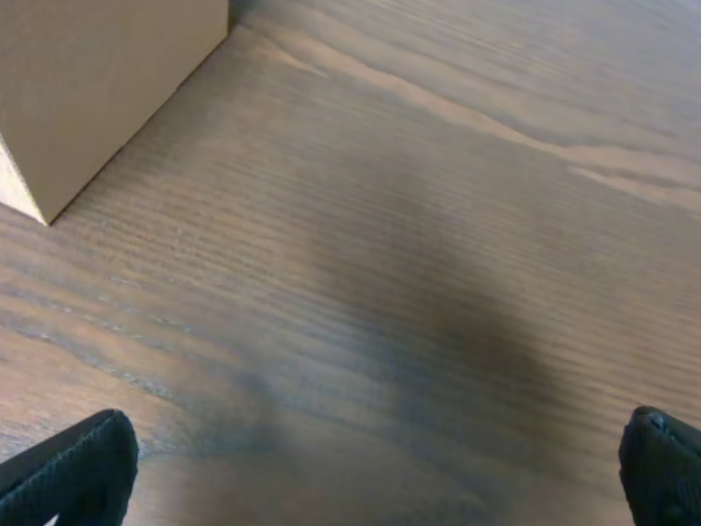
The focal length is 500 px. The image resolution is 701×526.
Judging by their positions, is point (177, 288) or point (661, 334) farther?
point (661, 334)

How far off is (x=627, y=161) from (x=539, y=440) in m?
0.183

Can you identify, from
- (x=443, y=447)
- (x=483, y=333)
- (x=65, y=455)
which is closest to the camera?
(x=65, y=455)

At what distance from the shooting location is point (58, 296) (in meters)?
0.177

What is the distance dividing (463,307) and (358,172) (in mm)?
79

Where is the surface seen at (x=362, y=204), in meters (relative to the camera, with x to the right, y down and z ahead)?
(0.006, -0.026, 0.226)

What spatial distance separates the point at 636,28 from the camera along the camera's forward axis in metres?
0.365

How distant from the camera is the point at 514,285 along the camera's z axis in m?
0.223

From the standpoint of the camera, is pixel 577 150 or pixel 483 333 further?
pixel 577 150

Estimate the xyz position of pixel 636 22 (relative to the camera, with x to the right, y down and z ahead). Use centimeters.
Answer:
(21.8, -18.3, 36.9)

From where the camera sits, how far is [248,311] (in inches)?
7.48

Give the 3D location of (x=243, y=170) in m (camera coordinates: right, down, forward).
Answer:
(-0.046, -0.040, 0.220)

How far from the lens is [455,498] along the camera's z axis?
6.82 inches

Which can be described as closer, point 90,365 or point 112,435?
point 112,435

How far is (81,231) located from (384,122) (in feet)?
0.480

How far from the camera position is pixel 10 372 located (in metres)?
0.163

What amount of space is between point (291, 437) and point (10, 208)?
0.133 meters

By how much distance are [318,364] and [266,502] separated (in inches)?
1.92

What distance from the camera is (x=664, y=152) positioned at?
29.8 centimetres

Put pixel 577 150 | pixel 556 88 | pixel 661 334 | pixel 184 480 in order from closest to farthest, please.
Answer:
1. pixel 184 480
2. pixel 661 334
3. pixel 577 150
4. pixel 556 88

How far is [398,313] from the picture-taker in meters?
0.204

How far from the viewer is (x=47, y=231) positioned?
0.616 ft

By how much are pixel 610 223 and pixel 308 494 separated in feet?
0.660
